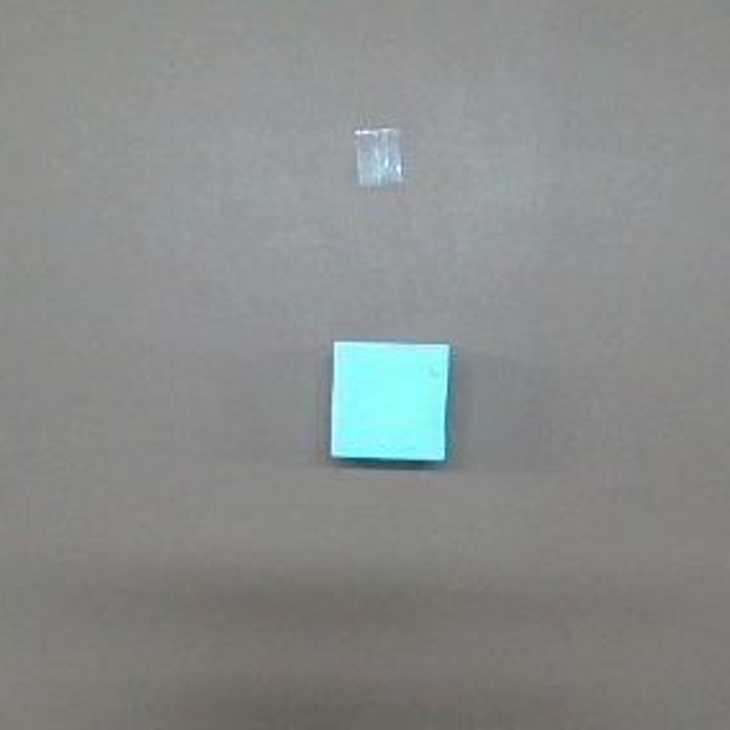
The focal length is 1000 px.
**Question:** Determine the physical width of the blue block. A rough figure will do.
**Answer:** about 0.06 m

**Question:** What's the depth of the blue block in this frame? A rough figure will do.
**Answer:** about 0.52 m

